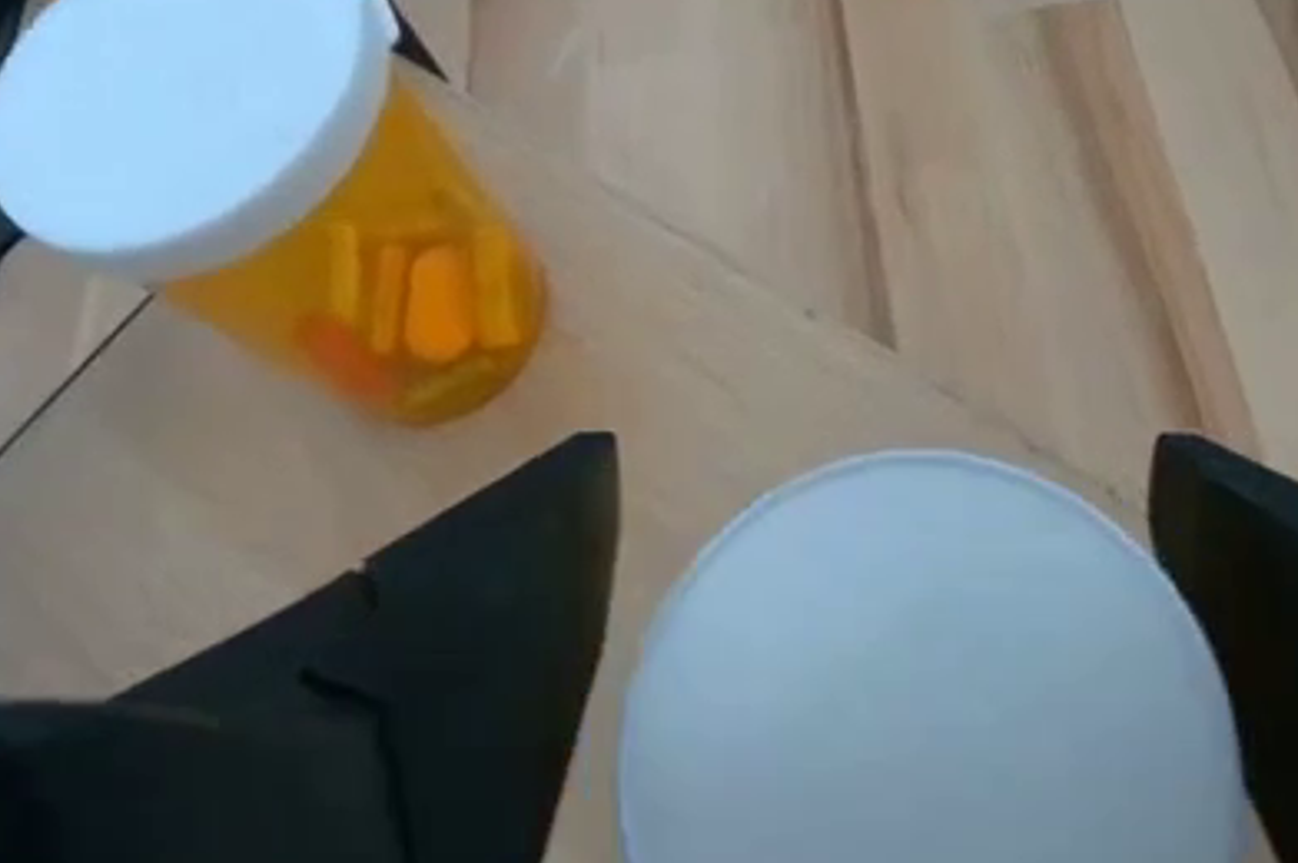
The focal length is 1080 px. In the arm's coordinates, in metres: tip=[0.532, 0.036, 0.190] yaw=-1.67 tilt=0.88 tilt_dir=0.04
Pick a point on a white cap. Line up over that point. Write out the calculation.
White cap: pixel (911, 658)
Going straight down, the gripper lands at: (961, 720)
Error right in the image ≈ 0.001 m
Error up in the image ≈ -0.023 m (as if seen from straight overhead; perspective puts the point's pixel above the landing spot)
Image right, in the arm's axes = (cos(yaw), sin(yaw)) = (cos(-1.67), sin(-1.67)) = (-0.099, -0.995)
Image up, in the arm's axes = (-sin(yaw), cos(yaw)) = (0.995, -0.099)
Move = error right · image right + error up · image up = 0.001 · (-0.099, -0.995) + (-0.023) · (0.995, -0.099) = (-0.023, 0.001) m
Goal = tip + move = (0.532, 0.036) + (-0.023, 0.001) = (0.509, 0.037) m
Length of the move = √((-0.023)² + 0.001²) = 0.023 m
Lined up before moving (within 0.02 m)? 0.023 ≥ 0.02, so no
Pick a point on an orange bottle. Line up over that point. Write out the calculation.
Orange bottle: pixel (270, 151)
Going straight down, the gripper lands at: (961, 720)
Error right in the image ≈ -0.062 m
Error up in the image ≈ 0.030 m
Image right, in the arm's axes = (cos(yaw), sin(yaw)) = (cos(-1.67), sin(-1.67)) = (-0.099, -0.995)
Image up, in the arm's axes = (-sin(yaw), cos(yaw)) = (0.995, -0.099)
Move = error right · image right + error up · image up = -0.062 · (-0.099, -0.995) + 0.030 · (0.995, -0.099) = (0.036, 0.059) m
Goal = tip + move = (0.532, 0.036) + (0.036, 0.059) = (0.568, 0.095) m
Length of the move = √(0.036² + 0.059²) = 0.069 m
Lined up before moving (within 0.02 m)? 0.069 ≥ 0.02, so no
